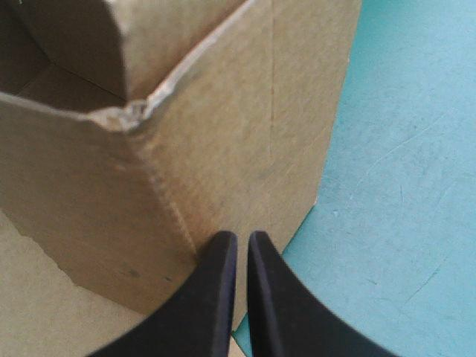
[request] State the distance between the gripper fingertips and the brown box at (x=123, y=191). (Unit: millimeters) Leave out the unit.
[reply] 49
